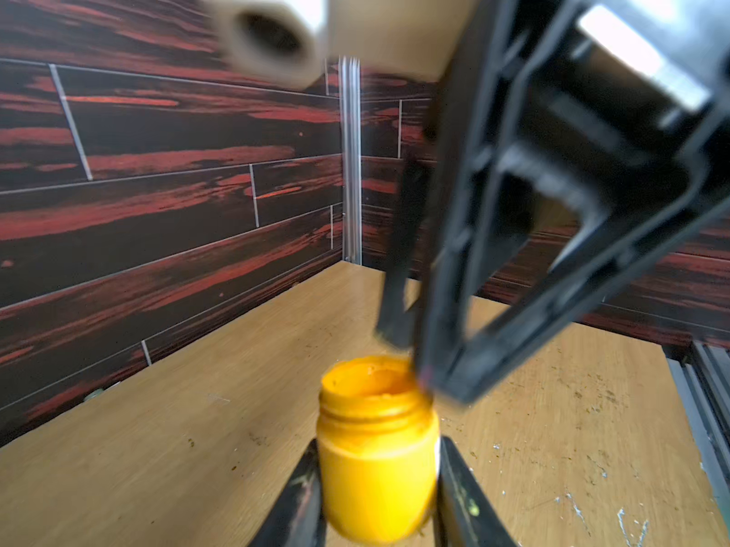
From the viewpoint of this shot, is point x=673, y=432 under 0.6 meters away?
Yes.
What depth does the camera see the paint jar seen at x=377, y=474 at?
About 6.7 centimeters.
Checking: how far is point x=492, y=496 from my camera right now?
It's about 30.3 centimeters away.
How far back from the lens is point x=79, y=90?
It's roughly 34.8 centimeters from the lens.
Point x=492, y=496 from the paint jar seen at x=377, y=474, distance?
Straight line: 31.7 centimeters.
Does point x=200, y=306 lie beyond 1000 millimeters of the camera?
No.
